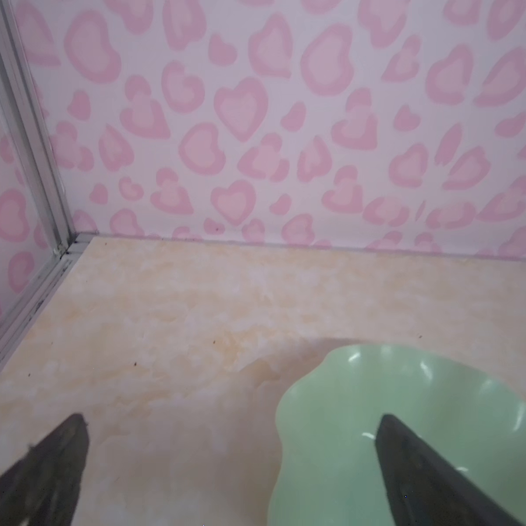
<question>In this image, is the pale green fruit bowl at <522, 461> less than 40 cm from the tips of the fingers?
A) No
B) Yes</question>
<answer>B) Yes</answer>
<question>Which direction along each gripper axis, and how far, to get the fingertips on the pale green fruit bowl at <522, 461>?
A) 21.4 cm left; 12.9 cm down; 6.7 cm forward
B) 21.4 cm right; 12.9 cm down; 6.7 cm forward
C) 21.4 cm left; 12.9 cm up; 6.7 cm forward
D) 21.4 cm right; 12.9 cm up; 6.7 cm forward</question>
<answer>B) 21.4 cm right; 12.9 cm down; 6.7 cm forward</answer>
